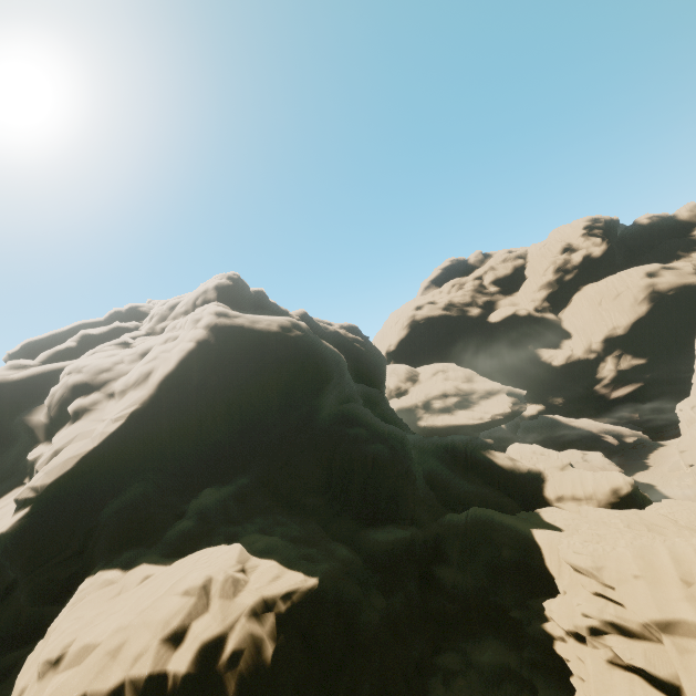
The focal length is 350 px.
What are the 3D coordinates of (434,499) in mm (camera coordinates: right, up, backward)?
(6297, -11111, -25871)

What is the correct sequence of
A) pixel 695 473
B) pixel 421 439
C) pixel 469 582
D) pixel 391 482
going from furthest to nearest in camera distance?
pixel 695 473 → pixel 421 439 → pixel 391 482 → pixel 469 582

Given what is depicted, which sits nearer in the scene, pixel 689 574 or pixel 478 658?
pixel 689 574

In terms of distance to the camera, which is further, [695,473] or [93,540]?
[695,473]

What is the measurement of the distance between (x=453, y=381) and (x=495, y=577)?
66.1 m

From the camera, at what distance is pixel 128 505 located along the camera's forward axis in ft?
54.1

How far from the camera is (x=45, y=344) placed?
142 ft

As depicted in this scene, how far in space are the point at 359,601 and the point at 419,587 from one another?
5767mm

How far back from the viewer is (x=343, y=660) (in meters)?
12.2

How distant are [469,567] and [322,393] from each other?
14375mm

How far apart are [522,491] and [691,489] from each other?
30815 mm

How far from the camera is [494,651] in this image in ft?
44.4

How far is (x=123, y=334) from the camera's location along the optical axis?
1523 inches

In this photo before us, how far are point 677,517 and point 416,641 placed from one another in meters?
17.1

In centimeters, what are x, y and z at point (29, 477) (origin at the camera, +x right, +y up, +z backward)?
(-1820, -743, -2013)

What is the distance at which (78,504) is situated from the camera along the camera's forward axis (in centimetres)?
1641

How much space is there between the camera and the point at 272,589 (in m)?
11.7

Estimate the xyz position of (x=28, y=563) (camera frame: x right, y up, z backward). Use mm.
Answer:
(-12984, -8786, -14311)

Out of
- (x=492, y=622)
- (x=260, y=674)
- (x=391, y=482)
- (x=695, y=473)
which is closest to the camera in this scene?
(x=260, y=674)

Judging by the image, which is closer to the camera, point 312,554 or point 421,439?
point 312,554

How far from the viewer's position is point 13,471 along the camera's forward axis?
21.2 m

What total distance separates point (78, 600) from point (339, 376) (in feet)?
73.8

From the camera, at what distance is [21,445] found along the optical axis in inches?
914
